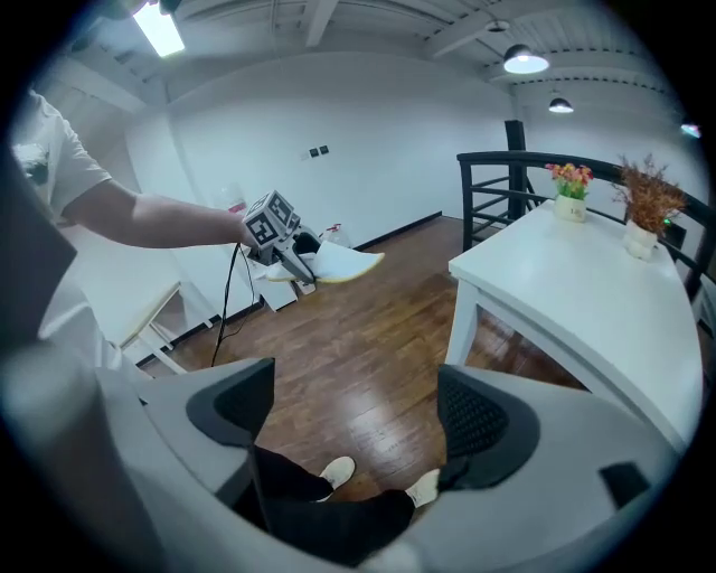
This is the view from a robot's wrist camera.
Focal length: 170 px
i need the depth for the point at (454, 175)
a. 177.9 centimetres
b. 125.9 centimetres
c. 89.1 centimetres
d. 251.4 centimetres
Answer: d
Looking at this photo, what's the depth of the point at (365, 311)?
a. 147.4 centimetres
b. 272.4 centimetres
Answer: a
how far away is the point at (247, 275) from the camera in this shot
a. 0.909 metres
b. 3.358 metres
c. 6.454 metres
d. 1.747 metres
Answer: d
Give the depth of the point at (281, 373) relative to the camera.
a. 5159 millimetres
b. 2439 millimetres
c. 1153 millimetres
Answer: c
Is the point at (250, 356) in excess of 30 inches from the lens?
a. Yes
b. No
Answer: a
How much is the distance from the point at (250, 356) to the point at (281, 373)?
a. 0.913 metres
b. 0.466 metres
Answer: b
